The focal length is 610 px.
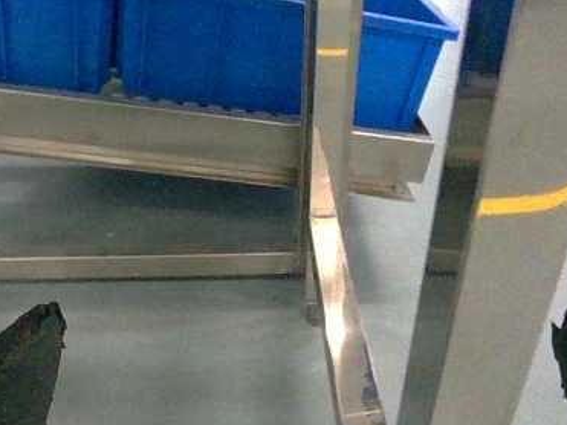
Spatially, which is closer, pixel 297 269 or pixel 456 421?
pixel 456 421

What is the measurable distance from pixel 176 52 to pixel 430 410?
67.9cm

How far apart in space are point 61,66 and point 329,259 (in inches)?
18.17

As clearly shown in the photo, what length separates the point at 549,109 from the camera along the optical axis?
0.640 feet

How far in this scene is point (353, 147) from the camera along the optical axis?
88.2 centimetres

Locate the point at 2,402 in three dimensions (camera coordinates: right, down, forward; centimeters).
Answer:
(-3.8, 2.6, 8.2)

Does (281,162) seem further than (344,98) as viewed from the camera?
Yes

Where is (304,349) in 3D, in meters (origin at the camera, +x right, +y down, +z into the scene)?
(0.029, 0.194, 0.882)

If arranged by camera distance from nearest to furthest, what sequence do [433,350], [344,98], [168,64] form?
[433,350], [344,98], [168,64]

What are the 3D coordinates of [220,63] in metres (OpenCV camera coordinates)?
(-0.090, -0.213, 0.860)

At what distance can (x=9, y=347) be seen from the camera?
0.283 ft

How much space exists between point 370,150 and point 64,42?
455 millimetres

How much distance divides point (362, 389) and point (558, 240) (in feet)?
1.25

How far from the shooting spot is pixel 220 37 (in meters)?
0.83

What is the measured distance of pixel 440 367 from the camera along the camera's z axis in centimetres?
26.5

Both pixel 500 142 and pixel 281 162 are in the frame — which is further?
pixel 281 162

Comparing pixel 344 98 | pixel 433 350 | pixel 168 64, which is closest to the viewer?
pixel 433 350

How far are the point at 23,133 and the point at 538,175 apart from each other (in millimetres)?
781

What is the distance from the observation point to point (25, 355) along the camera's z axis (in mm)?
88

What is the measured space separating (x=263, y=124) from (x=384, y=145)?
6.96 inches

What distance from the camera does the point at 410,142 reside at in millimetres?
884

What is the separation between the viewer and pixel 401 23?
83.6cm

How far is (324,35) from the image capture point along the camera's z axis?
2.236 feet
